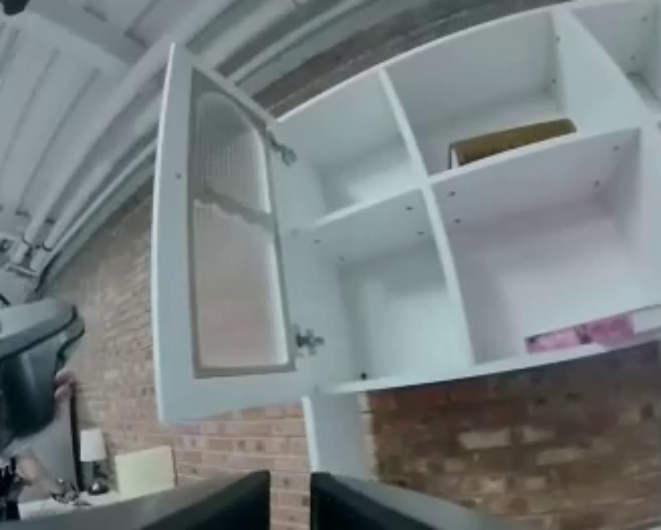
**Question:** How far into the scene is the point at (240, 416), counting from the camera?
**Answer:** ~94 centimetres

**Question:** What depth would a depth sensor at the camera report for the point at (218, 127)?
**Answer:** ~53 centimetres

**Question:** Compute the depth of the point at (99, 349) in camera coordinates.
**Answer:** ~151 centimetres

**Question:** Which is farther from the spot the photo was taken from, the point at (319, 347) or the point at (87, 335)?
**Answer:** the point at (87, 335)

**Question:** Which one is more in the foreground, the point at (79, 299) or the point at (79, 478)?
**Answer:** the point at (79, 478)

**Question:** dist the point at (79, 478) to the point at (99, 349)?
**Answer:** ~97 centimetres

